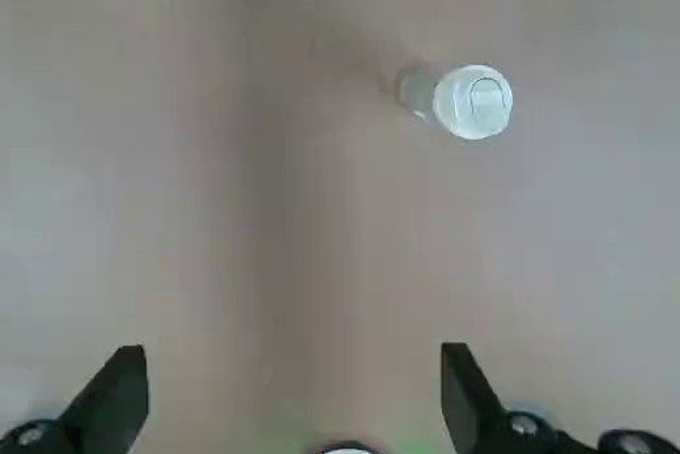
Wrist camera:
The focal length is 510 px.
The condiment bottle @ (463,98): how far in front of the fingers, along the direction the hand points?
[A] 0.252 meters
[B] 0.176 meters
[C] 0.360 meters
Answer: [A]
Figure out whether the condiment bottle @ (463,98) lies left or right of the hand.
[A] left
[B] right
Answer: [B]
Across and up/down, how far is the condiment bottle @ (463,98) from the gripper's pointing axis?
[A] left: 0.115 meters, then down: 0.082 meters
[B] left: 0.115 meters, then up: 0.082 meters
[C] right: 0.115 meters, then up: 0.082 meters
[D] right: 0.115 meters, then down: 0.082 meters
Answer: [C]
